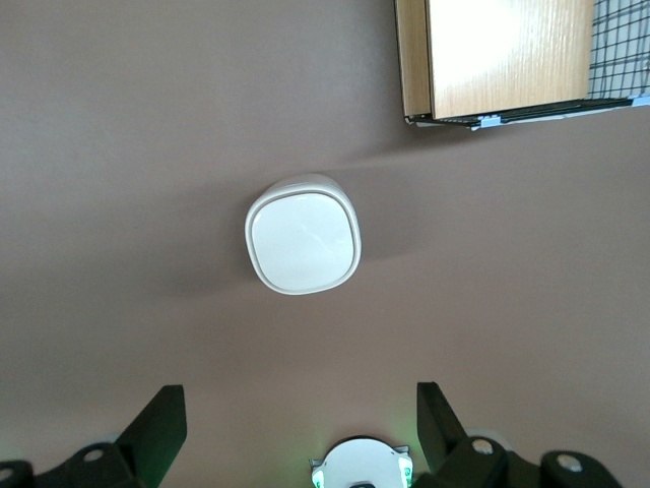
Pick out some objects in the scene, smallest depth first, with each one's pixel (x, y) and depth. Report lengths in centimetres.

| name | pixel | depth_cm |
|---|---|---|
| wooden box | [458, 58] | 38.1 |
| white plastic container | [303, 234] | 46.2 |

